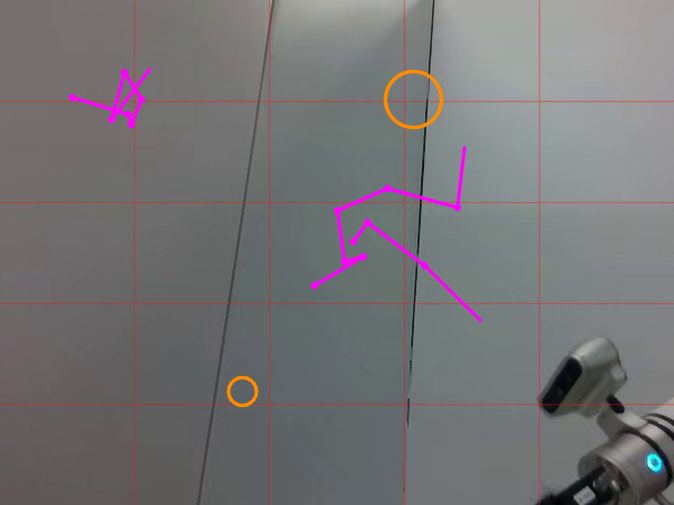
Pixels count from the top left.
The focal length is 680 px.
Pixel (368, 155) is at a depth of 942 mm.
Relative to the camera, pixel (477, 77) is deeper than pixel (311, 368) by 317 mm.
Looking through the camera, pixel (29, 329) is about 474 mm away.
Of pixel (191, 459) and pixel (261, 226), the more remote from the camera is pixel (261, 226).
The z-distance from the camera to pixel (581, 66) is 1025 mm.
